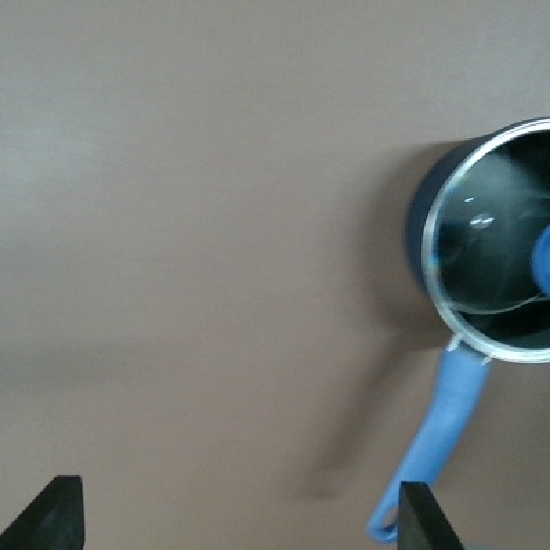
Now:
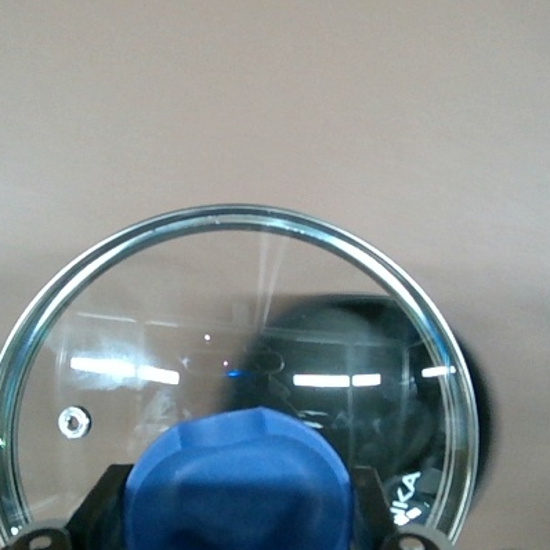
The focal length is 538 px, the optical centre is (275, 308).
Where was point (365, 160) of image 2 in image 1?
[498, 2]
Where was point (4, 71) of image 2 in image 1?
out of view
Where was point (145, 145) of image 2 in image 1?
[294, 14]
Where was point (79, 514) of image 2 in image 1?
on the gripper
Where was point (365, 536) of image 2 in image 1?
on the gripper
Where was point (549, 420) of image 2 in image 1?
out of view
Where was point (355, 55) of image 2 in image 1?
out of view
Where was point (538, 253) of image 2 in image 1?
out of view
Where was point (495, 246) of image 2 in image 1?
out of view
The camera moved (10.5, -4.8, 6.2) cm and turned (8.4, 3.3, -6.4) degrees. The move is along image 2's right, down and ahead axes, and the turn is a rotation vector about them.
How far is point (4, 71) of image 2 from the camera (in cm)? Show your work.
Match in image 1: out of view, so can't triangulate
Estimated depth: about 37.6 cm
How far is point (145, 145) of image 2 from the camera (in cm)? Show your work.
Match in image 1: (294, 14)
Lens distortion: small
With the camera's turn undone = (294, 14) rotated by (-8.4, -3.3, 6.4) degrees = (289, 112)
Shift in x = 289 - 145 = 144 px
Pixels from centre = 289 - 275 = 14 px
Depth = (focal length * move right - pixels from centre * move ahead) / shift = (538 * 10.5 - 14 * 6.2) / 144 = (5649 - 86.8) / 144 = 5562.2 / 144 = 38.6 cm
